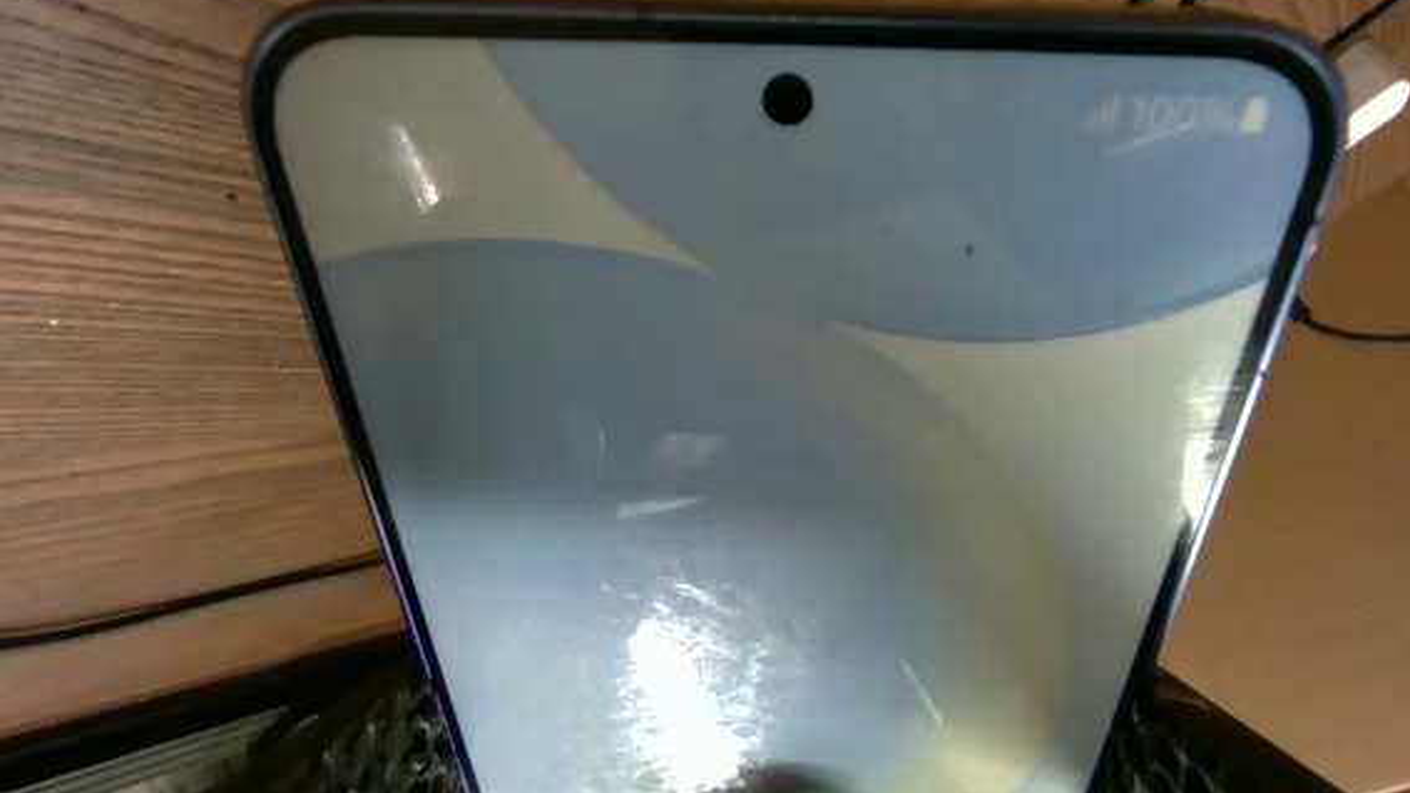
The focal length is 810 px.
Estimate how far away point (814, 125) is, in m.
0.056
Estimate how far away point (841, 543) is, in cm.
7.5
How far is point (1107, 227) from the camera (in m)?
0.059
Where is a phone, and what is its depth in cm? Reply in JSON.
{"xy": [799, 287], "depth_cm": 6.2}
